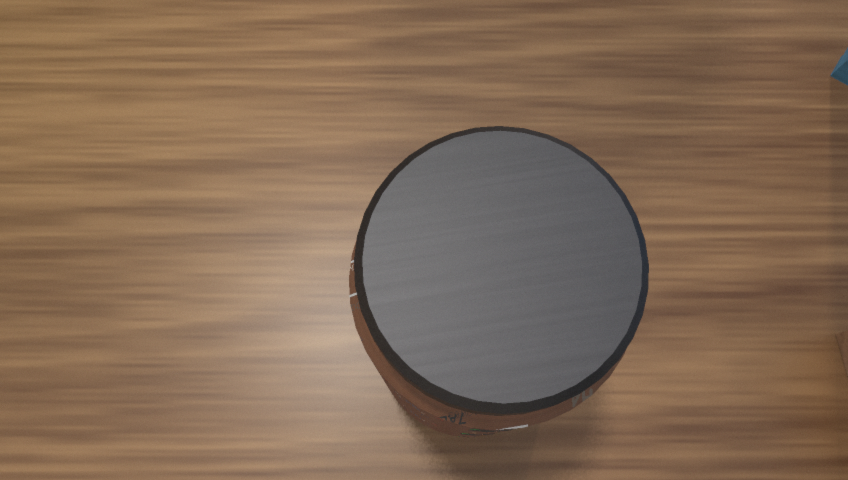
Q1. Quick one: depth of the jar at pixel (497, 280) (centimetres)?
A1. approximately 16.6 centimetres

Q2. Say whether pixel (20, 265) sits closer to the lens than pixel (493, 403) does.
A2. no

Q3. Work out how far pixel (666, 268) is from the camera's viewpoint. Use centimetres.
A3. approximately 31.6 centimetres

Q4. Could you estimate how far pixel (586, 328) is from the camera (centimetres)?
A4. approximately 16.4 centimetres

Q5. How far away does pixel (477, 223) sit from the point where this was shot (centimetres)?
A5. approximately 17.0 centimetres

Q6. Let me check the distance from the jar at pixel (497, 280) to pixel (477, 223). Use centimetres.
A6. approximately 1.3 centimetres

Q7. Is pixel (355, 225) or pixel (526, 257) the nearer one?
A7. pixel (526, 257)

